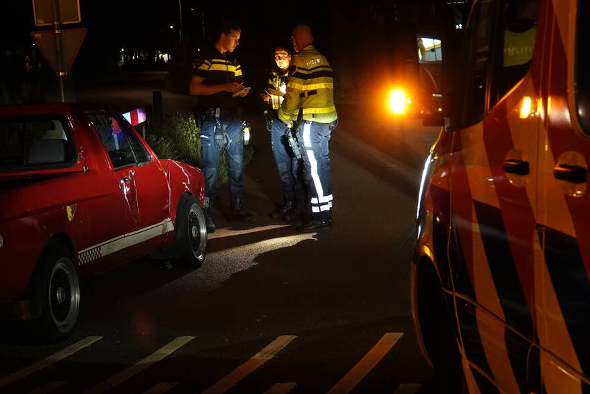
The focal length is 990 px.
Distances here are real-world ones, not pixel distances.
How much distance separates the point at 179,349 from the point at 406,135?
1383 cm

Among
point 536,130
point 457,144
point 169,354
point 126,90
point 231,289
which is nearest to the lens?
point 536,130

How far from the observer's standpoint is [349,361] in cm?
603

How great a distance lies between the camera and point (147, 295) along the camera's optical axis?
8.14 m

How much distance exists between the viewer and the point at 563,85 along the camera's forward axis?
2.91 meters

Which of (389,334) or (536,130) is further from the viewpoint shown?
(389,334)

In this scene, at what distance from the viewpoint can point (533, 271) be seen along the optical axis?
314 cm

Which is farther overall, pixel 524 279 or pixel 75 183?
pixel 75 183

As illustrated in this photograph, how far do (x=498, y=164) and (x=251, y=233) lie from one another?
7.36m

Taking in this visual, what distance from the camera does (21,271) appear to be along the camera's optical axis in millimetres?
6365

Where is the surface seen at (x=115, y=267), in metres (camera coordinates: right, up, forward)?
(-1.41, -0.55, 7.74)

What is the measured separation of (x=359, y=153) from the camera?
17285 millimetres

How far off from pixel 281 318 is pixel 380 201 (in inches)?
214

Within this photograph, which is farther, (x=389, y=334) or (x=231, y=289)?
(x=231, y=289)

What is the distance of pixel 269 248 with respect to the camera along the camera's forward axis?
32.2ft

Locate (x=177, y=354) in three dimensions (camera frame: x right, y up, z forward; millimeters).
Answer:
(-758, -1014, 6365)

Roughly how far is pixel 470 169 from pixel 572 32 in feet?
3.58

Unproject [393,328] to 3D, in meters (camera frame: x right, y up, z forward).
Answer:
(0.68, -0.90, 6.76)

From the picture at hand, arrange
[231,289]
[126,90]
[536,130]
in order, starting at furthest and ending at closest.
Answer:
[126,90], [231,289], [536,130]

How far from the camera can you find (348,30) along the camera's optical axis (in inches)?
1614

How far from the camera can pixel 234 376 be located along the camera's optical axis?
5844mm

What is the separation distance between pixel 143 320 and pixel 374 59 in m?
36.2

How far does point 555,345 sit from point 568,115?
0.70 m
